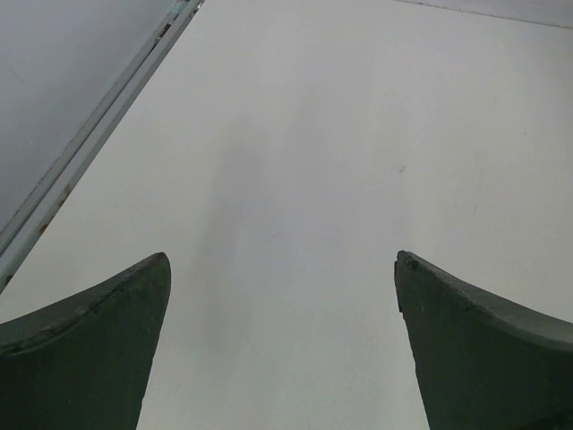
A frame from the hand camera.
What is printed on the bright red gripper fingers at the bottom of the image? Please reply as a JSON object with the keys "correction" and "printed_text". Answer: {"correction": "The gripper fingers are dark, not bright red.", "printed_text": null}
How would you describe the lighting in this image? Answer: Soft, even and rather muted
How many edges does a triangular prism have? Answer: Nine edges
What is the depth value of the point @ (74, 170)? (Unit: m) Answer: 0.324 m
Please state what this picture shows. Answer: The picture shows two dark gripper fingers in front of a mostly bare, pale surface, with a grey strip running along the left side.
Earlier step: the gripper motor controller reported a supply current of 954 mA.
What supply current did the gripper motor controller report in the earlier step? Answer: The gripper motor controller reported a supply current of 954 mA.
